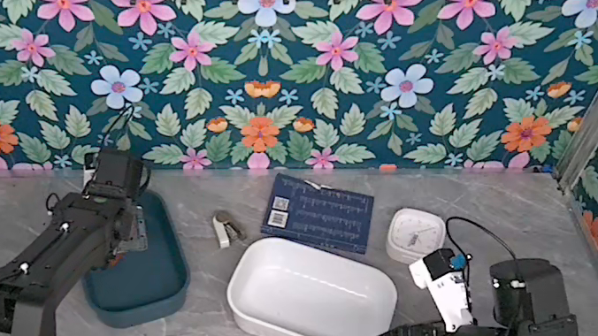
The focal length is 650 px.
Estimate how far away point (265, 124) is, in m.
1.18
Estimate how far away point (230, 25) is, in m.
1.03
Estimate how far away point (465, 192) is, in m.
1.20
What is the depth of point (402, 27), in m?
1.03
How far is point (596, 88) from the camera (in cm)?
111.1
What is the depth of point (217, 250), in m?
1.10
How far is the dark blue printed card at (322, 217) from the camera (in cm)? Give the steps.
True span ≈ 19.0 cm
Edge pixels: (268, 205), (375, 229)
Apparent span = sqrt((375 - 268)^2 + (229 - 205)^2) = 110 px
Distance = focal length * true span / apparent span = 650 * 19.0 / 110 = 112.3 cm
